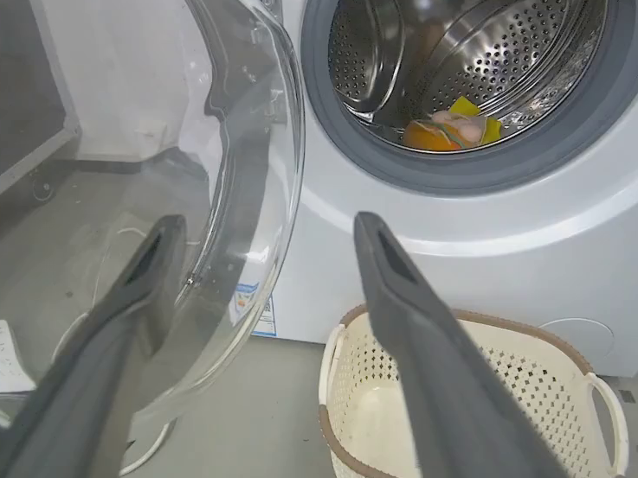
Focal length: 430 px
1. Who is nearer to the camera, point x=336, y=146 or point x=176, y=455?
point x=336, y=146
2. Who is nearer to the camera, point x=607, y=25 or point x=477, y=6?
point x=607, y=25
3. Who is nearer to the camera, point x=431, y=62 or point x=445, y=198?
point x=445, y=198
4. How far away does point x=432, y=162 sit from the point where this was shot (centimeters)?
53.3
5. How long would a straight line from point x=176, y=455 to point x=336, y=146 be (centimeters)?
47.7
